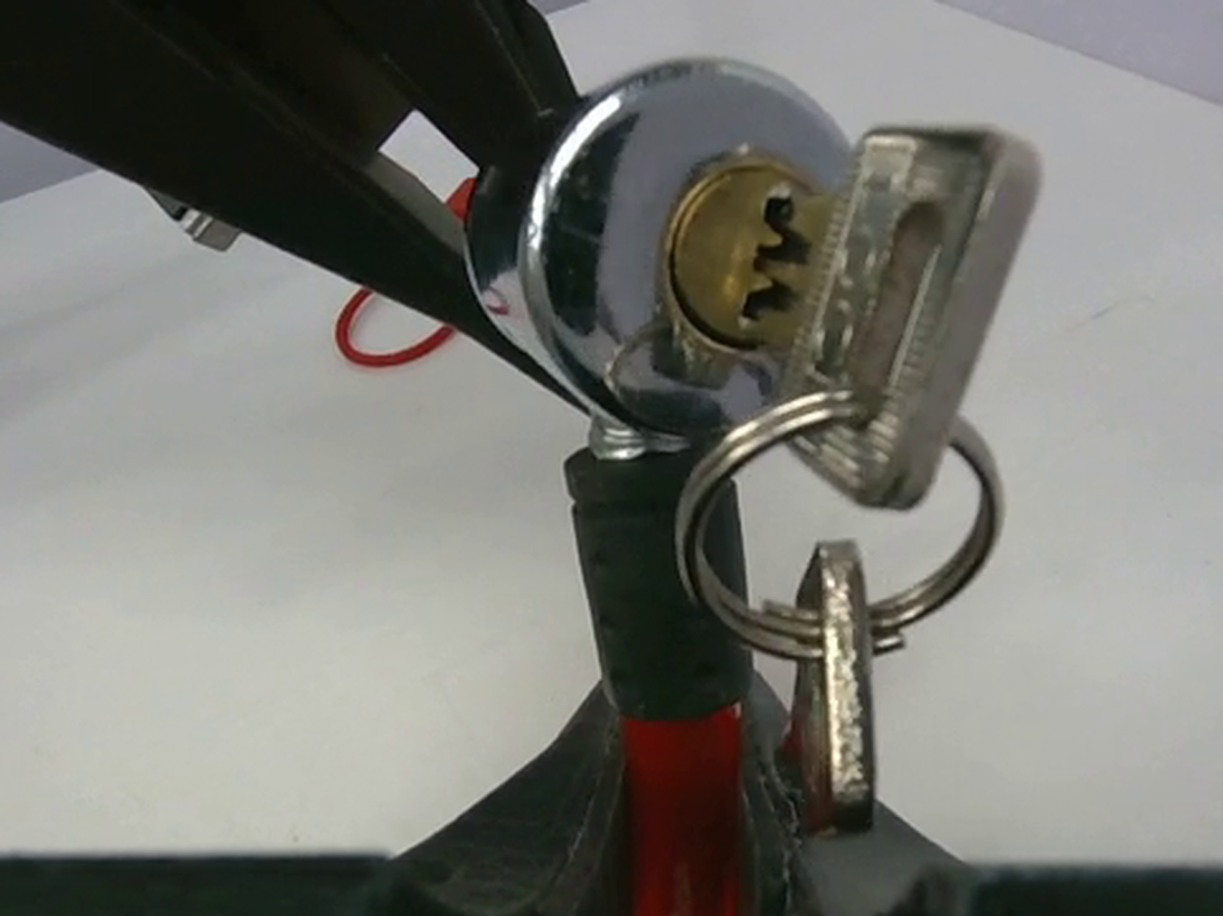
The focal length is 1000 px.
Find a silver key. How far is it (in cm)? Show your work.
Pixel: (929, 214)
Endpoints: (834, 483), (961, 129)
Size in pixels = √((961 - 834)² + (483 - 129)²) = 376 px
Actual size ≈ 2.6 cm
Depth = focal length · actual size / size in pixels = 1000 · 2.6 / 376 = 6.9 cm
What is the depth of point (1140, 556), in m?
0.335
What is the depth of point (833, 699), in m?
0.086
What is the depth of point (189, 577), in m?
0.376
